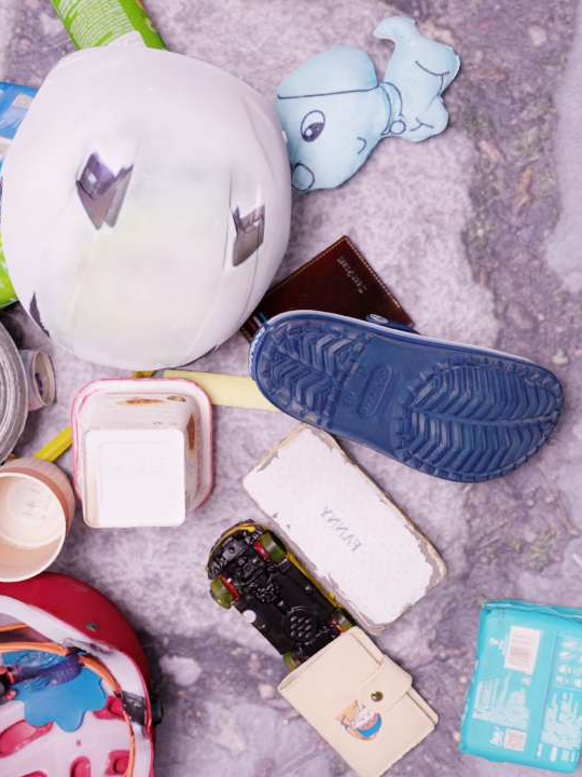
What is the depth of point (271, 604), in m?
0.796
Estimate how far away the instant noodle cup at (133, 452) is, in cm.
78.4
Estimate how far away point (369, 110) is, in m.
0.788
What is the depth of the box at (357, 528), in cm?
80.5
